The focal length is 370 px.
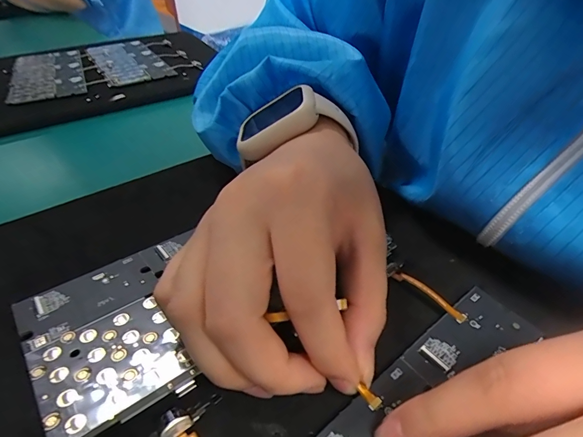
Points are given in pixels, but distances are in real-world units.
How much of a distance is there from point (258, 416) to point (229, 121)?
16.2 centimetres

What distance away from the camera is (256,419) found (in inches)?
5.23

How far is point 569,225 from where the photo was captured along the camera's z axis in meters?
0.151

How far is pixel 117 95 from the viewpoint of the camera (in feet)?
1.363

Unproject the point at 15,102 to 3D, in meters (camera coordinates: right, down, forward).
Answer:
(-0.297, -0.124, 0.401)

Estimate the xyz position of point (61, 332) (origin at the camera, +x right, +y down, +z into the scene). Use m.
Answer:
(-0.093, 0.046, 0.151)

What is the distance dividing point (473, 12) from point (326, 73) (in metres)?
0.073

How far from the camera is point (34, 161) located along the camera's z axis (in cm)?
39.7

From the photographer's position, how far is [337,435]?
0.125 m

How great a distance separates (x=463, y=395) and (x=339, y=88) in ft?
0.515

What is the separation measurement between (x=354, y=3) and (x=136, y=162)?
0.350 metres

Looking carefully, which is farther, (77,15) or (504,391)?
(77,15)

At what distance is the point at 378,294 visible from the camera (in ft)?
0.471

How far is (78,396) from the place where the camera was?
0.424 ft

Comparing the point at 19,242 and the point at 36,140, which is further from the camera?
the point at 36,140

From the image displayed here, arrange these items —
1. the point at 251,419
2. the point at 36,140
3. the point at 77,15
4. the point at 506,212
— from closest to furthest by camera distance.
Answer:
1. the point at 251,419
2. the point at 506,212
3. the point at 36,140
4. the point at 77,15

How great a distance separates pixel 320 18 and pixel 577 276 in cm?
22.9

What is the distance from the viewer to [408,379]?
0.141 m

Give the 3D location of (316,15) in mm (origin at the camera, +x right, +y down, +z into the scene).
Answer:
(19, -150, 277)

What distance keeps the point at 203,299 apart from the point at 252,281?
1.7cm

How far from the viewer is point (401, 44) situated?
0.758 feet

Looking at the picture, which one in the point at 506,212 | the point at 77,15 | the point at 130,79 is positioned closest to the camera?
the point at 506,212

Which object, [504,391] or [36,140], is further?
[36,140]
